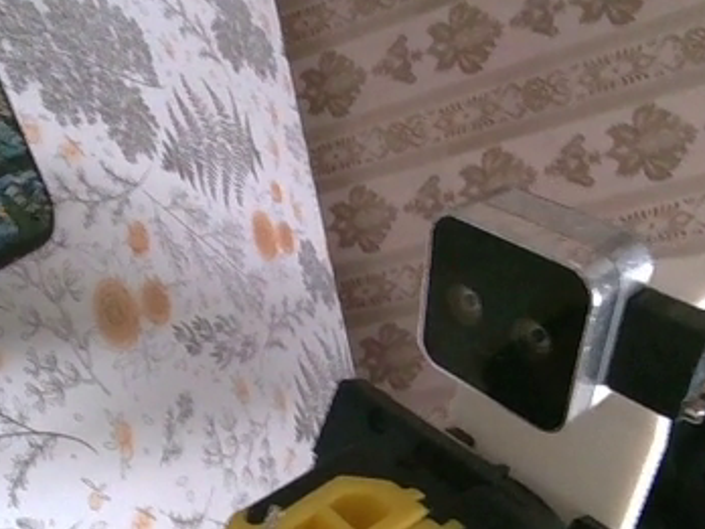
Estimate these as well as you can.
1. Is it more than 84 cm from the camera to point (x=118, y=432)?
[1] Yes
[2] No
2
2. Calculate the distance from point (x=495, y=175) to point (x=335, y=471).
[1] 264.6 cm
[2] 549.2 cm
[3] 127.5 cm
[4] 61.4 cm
4
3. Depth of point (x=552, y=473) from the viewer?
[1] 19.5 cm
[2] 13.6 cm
1
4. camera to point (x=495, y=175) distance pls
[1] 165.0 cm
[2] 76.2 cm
2
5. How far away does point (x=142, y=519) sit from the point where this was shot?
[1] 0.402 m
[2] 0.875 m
1
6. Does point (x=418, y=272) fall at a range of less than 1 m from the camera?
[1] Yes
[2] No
1
